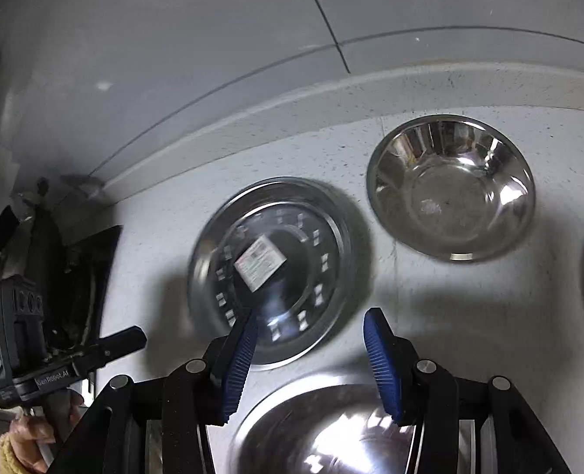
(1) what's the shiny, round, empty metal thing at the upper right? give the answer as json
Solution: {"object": "metal bowl"}
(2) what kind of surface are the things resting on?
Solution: a pale speckled countertop
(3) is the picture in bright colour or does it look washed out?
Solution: washed out, mostly grey
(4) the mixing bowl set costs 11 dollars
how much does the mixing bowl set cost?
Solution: the mixing bowl set costs 11 dollars.
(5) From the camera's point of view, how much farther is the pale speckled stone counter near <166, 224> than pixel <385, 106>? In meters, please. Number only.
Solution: 0.098
